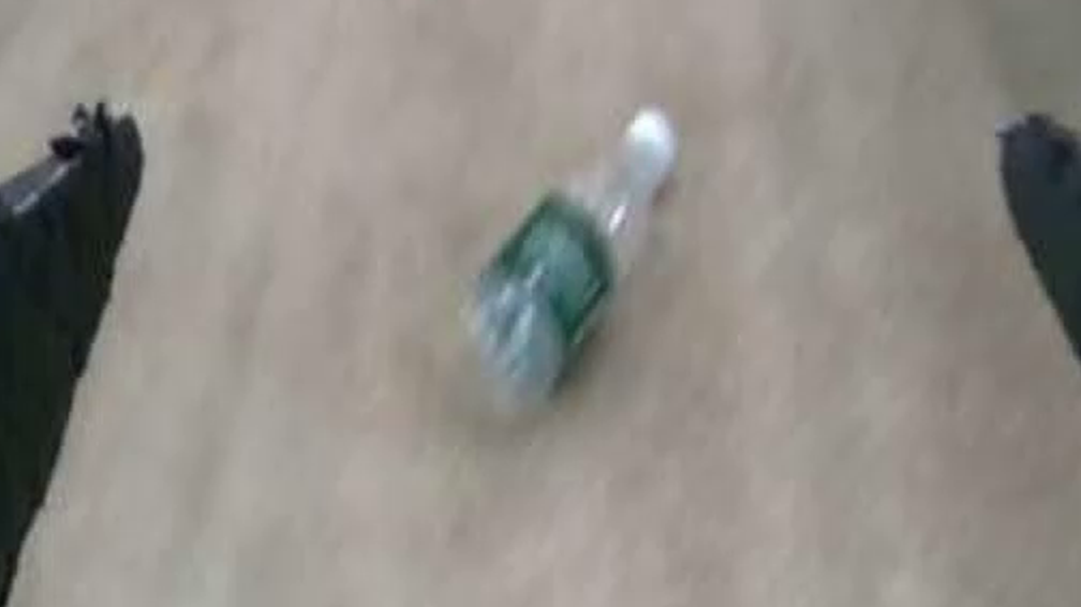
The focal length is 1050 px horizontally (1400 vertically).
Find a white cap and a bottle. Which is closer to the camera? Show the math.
White cap: at (648, 140), depth ≈ 64.6 cm
Bottle: at (541, 297), depth ≈ 55.7 cm
Compare the depths: 55.7 < 64.6
Answer: bottle
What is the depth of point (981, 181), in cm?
61.3
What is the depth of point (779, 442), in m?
0.543
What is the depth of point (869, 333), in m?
0.569
